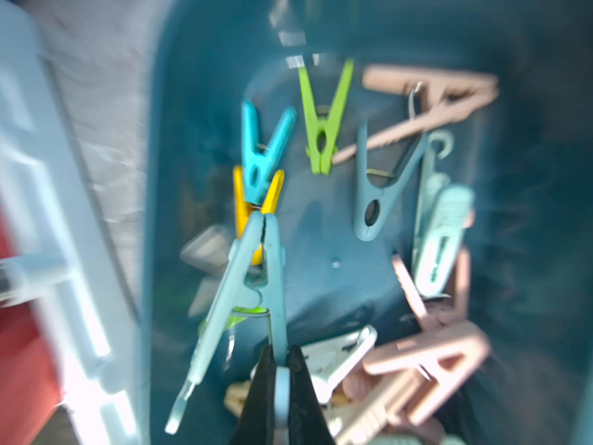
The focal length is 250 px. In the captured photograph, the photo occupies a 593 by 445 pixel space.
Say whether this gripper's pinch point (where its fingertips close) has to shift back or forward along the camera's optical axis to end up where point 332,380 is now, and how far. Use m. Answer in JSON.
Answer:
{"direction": "forward", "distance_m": 0.037}

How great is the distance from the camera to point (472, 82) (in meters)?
0.119

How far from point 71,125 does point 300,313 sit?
0.719 ft

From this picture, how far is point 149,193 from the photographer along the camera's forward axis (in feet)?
0.336

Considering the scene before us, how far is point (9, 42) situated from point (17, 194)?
10.6 cm

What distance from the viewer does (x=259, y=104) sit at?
0.484 feet

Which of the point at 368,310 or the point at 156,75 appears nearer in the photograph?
the point at 156,75

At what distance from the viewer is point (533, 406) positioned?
0.096 m

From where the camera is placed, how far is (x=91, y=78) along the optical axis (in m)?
0.176

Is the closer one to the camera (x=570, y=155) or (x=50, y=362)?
(x=570, y=155)

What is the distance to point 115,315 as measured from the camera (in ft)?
0.577

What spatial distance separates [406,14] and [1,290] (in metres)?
0.245

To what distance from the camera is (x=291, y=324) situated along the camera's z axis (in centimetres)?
15.8

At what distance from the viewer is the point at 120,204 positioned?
0.600ft

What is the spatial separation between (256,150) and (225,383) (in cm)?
14.4

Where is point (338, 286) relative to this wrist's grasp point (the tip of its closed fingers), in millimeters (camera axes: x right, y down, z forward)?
(30, -13, 55)

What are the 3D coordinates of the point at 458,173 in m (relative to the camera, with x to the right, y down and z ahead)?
(0.083, -0.024, 0.133)

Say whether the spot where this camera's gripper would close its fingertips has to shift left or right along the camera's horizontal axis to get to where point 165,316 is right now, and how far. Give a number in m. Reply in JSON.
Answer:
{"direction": "left", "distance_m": 0.060}

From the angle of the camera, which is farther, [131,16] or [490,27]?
[131,16]

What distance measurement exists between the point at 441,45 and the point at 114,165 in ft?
0.718

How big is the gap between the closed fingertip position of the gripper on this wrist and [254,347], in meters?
0.079

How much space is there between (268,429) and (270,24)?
0.150 m

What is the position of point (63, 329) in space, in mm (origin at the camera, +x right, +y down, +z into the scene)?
(-148, 64, 151)

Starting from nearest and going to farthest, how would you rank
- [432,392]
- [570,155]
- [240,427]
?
1. [240,427]
2. [570,155]
3. [432,392]

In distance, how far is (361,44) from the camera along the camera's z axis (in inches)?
5.13

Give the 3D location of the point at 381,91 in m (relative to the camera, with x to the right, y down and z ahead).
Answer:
(0.045, -0.065, 0.135)

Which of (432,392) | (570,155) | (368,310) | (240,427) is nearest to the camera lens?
(240,427)
